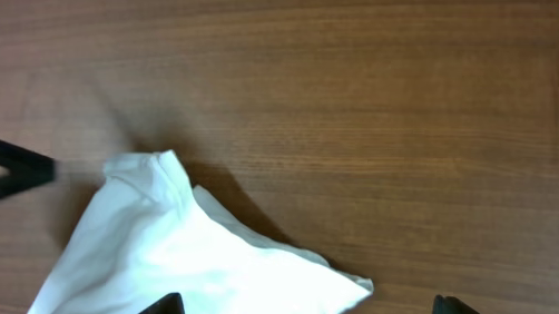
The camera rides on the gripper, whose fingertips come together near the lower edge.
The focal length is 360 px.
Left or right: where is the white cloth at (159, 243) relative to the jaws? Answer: Left
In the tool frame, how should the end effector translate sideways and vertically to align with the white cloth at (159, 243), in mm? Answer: Left 115 millimeters, then down 80 millimeters
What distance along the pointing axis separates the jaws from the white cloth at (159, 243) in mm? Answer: 146 millimeters
